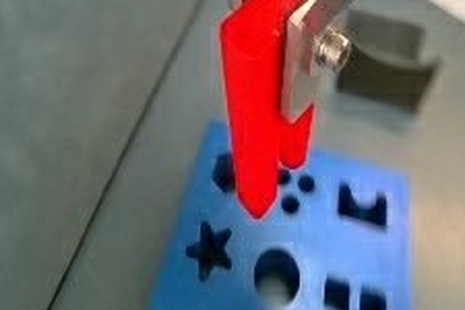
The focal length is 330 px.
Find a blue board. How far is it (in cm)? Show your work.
Location: (313, 296)
Edge pixels: (162, 264), (410, 264)
Span in the image = 410 − 162 = 248 px
Physical span ≈ 23.4 cm
Distance from the camera = focal length × physical span ÷ span in the image = 330 × 23.4 ÷ 248 = 31.1 cm
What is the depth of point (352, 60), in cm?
43.5
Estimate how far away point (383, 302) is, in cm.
29.3
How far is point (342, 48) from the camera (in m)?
0.111
